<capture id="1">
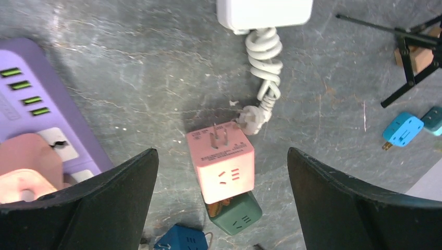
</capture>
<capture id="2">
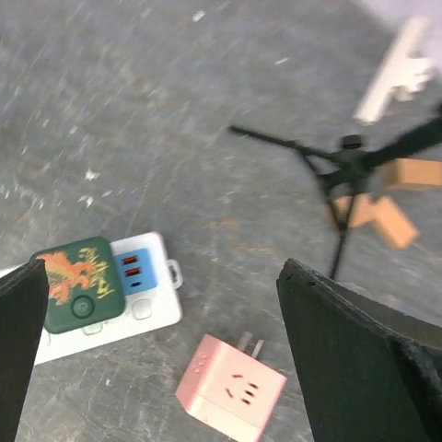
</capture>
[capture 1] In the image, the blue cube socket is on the right.
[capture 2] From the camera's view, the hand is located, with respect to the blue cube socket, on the right.
